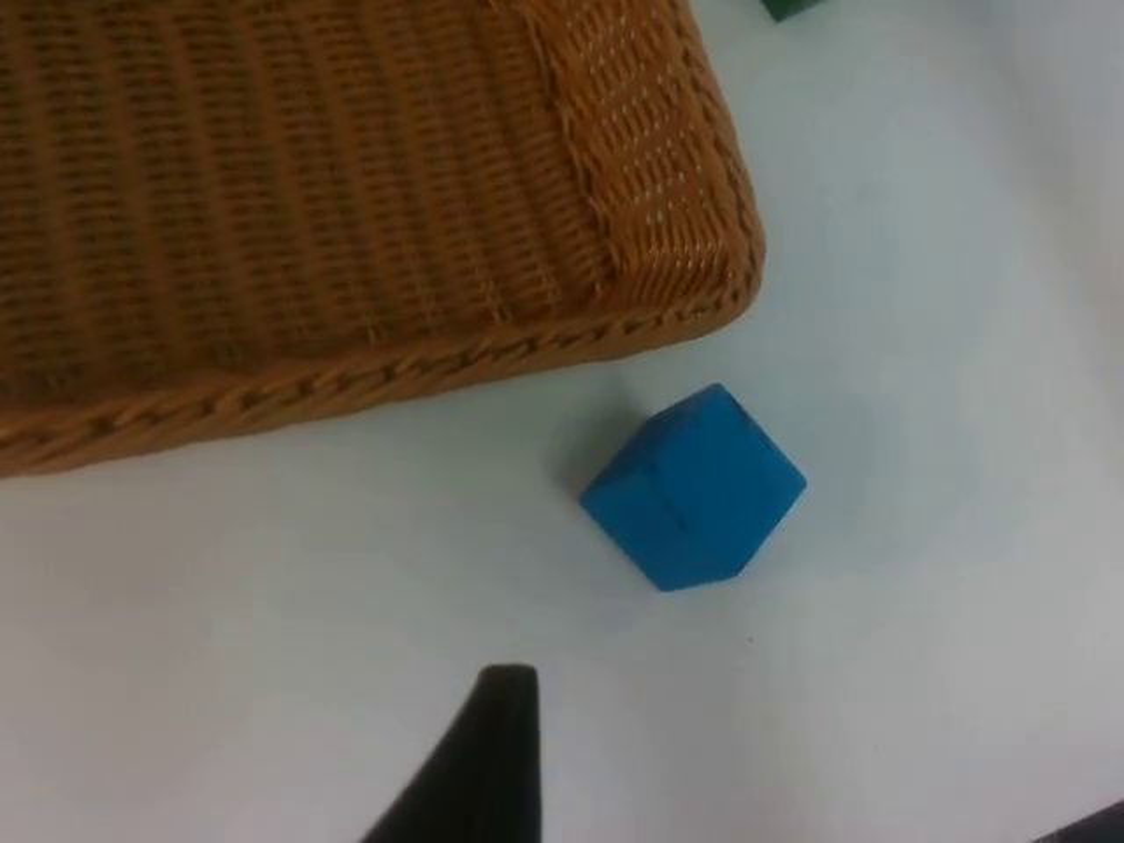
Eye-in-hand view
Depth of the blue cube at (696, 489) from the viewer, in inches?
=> 14.1 in, roughly.
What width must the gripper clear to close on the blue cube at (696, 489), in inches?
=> I'd put it at 2.7 in.
